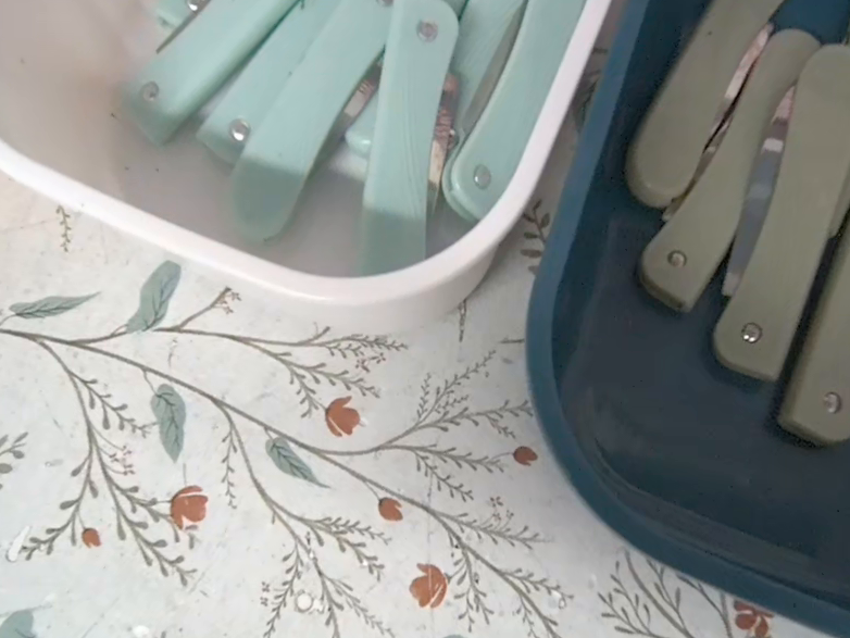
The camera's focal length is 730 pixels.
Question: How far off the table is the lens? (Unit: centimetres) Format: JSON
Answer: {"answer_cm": 22.9}

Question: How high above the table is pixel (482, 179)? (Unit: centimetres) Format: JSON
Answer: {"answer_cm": 1.8}

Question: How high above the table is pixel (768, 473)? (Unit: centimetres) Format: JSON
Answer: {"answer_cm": 0.0}

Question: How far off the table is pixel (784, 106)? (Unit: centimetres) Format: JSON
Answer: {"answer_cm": 1.9}

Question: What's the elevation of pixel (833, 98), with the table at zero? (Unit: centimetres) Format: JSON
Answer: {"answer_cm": 2.7}

